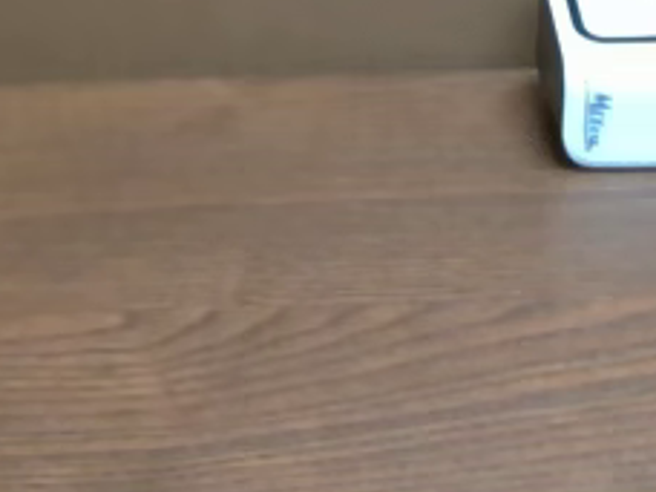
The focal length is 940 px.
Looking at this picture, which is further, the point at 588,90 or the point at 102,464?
the point at 588,90

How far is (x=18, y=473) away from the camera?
33.0cm

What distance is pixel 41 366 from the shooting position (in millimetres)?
377

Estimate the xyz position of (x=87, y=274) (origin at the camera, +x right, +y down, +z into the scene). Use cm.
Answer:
(-11.0, 1.3, 43.0)

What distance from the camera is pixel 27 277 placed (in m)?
0.43

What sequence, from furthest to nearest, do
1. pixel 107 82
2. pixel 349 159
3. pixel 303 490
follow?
pixel 107 82, pixel 349 159, pixel 303 490

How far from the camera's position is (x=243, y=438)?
0.34 m

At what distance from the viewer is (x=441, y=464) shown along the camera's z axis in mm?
326

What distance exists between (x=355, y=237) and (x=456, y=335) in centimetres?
8.5

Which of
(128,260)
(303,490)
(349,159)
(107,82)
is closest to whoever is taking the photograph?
(303,490)

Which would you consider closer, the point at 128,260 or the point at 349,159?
the point at 128,260

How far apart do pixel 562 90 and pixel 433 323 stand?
0.16 meters

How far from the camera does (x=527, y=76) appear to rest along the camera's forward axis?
0.60 meters

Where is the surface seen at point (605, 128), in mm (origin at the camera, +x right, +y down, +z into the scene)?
(143, -61, 477)

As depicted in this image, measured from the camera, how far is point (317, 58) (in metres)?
0.63

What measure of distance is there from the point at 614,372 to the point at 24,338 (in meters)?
0.24

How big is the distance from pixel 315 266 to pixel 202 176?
0.351 feet

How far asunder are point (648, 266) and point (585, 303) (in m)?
0.04

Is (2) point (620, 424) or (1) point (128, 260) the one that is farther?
(1) point (128, 260)

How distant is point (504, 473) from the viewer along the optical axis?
0.32m

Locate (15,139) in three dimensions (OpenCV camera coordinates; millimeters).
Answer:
(-183, -63, 548)

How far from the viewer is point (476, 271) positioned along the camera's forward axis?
0.42 meters

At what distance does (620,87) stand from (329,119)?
0.561ft
